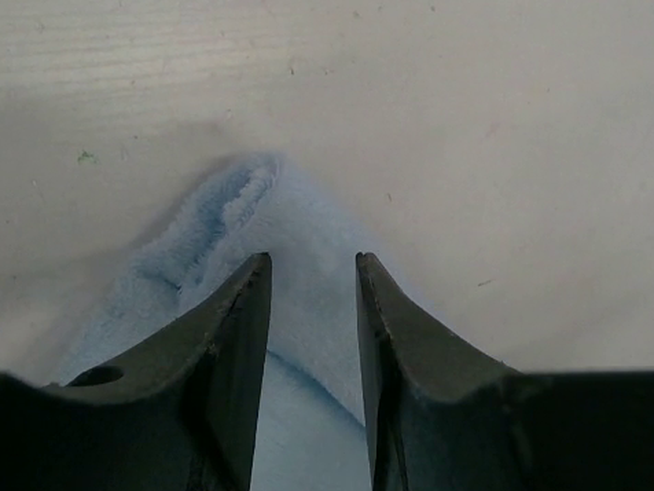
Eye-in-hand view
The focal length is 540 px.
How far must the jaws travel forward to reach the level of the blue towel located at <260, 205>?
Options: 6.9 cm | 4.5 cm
4.5 cm

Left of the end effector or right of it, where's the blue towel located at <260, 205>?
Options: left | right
left

